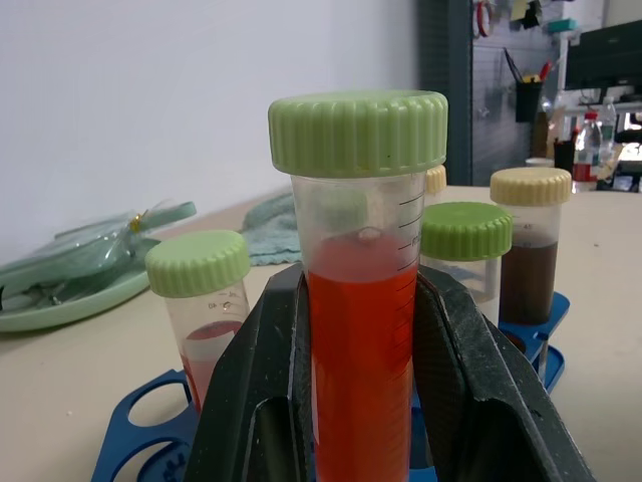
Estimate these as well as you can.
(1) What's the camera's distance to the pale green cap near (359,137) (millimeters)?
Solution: 63 millimeters
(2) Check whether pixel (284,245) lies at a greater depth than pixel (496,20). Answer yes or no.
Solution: No
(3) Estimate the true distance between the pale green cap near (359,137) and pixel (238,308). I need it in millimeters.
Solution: 92 millimeters
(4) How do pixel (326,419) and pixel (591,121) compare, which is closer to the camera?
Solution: Pixel (326,419)
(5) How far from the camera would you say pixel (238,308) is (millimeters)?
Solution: 138 millimeters
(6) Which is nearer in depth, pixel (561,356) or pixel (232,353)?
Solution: Pixel (232,353)
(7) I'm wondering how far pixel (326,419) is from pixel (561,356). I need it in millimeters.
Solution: 195 millimeters
